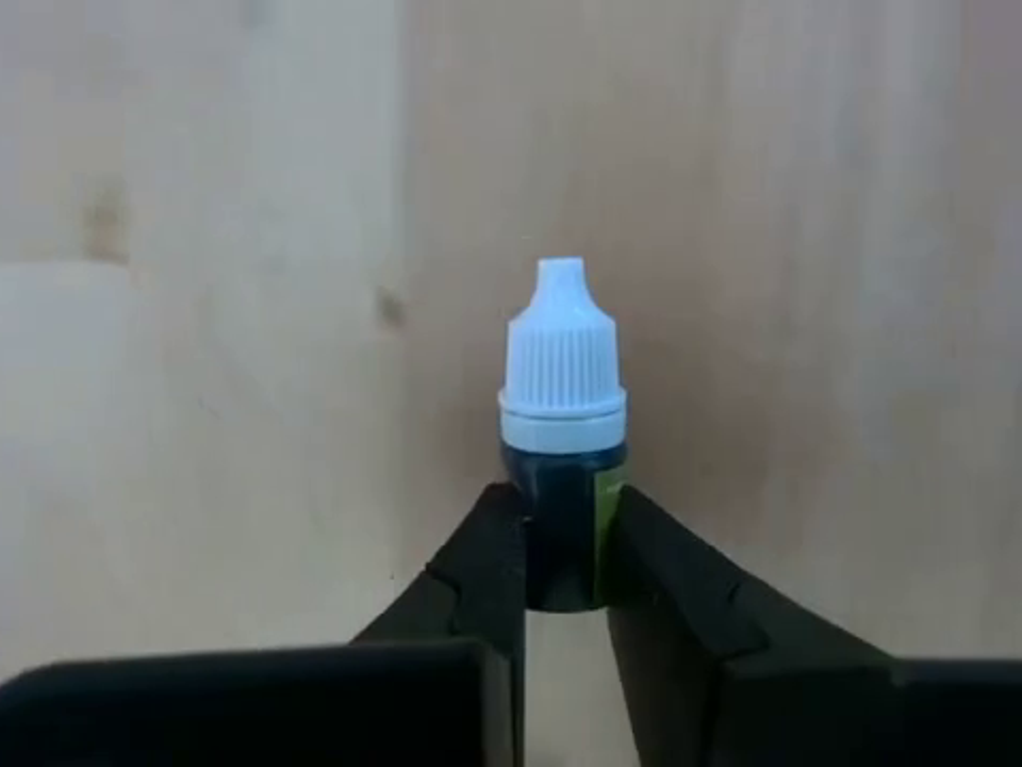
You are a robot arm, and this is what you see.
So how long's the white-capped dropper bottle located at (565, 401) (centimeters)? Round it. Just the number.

5

